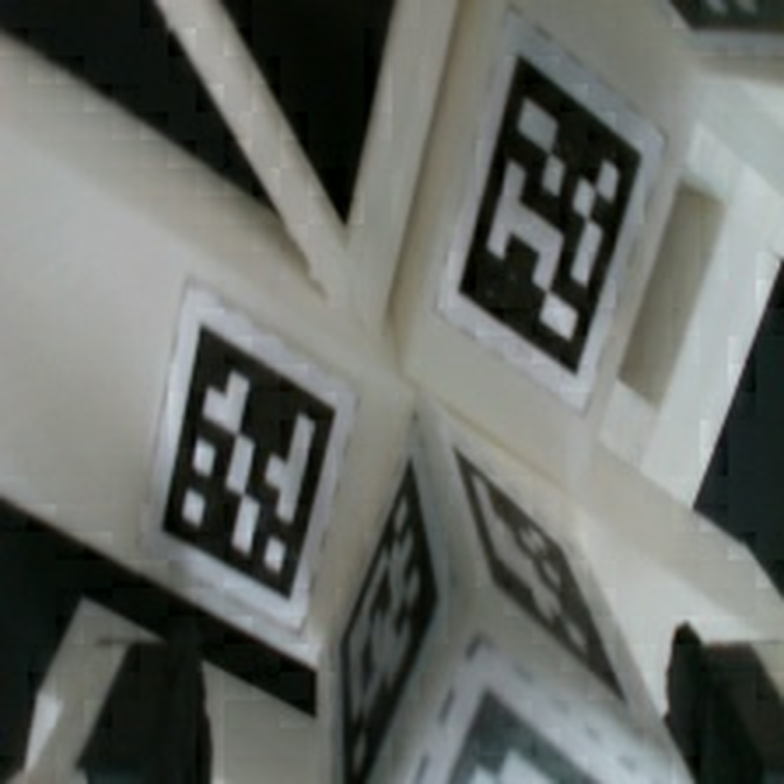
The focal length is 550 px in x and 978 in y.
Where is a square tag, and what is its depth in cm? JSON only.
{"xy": [551, 218], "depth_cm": 7.8}
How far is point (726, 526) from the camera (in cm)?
20.8
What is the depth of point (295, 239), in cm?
8.4
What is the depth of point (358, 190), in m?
0.08
